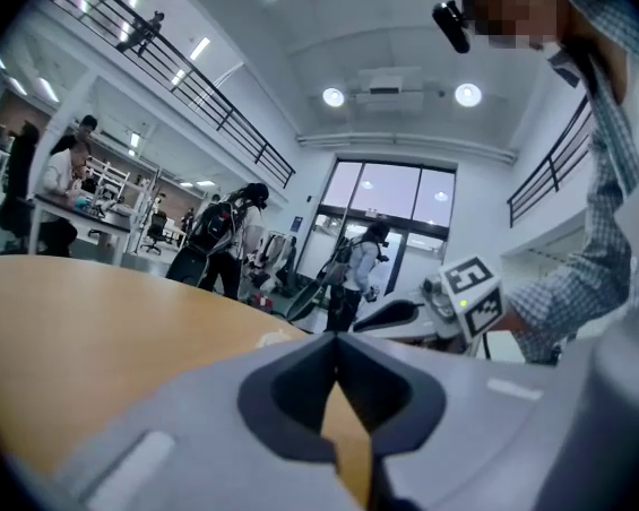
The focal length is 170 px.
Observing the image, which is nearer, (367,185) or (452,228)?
(452,228)

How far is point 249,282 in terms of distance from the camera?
140.89 inches

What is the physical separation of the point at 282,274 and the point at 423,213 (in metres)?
3.318

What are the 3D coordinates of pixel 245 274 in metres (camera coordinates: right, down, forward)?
(-1.749, 0.449, 3.885)

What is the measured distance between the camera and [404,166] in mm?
3630

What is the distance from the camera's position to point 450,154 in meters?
2.863

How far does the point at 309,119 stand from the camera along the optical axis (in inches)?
158.03

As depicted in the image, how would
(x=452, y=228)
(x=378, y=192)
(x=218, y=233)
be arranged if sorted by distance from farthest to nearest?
(x=378, y=192) → (x=452, y=228) → (x=218, y=233)

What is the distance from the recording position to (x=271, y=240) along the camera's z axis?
12.228 feet

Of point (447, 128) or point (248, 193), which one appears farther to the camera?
point (447, 128)

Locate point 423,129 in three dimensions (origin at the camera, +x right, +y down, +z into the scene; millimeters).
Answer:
(2450, -2998, 3057)

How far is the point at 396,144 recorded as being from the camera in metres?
3.372

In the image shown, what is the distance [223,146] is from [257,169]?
2.918 feet

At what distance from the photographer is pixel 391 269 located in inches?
131.53

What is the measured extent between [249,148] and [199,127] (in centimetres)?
125.7

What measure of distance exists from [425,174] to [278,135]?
12.285 ft

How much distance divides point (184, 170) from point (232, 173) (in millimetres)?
1741

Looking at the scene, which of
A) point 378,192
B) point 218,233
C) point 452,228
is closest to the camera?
point 218,233

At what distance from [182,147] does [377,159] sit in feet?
14.230

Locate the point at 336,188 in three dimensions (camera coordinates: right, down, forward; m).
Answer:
(0.437, -1.762, 4.241)

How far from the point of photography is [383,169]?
3.834 meters

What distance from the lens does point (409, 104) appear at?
2.512 m

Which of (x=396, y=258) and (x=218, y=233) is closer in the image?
(x=218, y=233)
